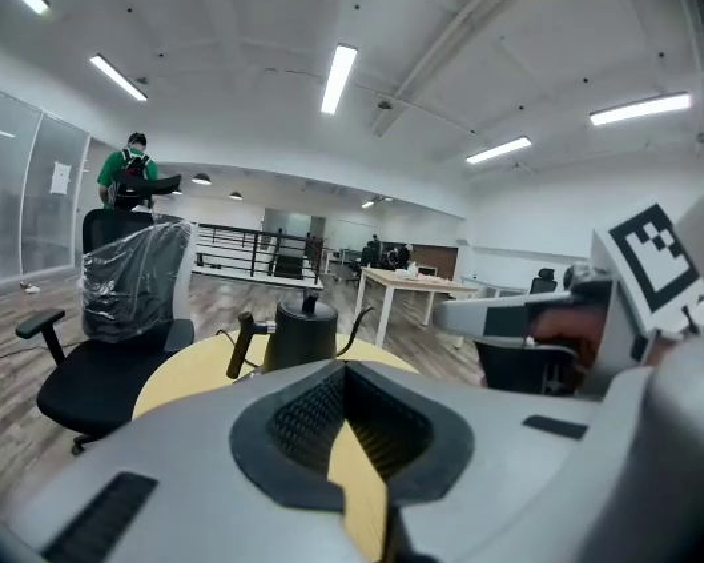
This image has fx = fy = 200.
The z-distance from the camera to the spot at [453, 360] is 1.99 m.
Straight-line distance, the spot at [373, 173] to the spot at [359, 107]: 1.28 m.
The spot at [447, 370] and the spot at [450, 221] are 4.52 m apart.
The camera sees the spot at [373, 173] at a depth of 3.64 m.
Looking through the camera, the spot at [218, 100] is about 2.46 m away.
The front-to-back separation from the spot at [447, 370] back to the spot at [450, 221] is 3.32 m.
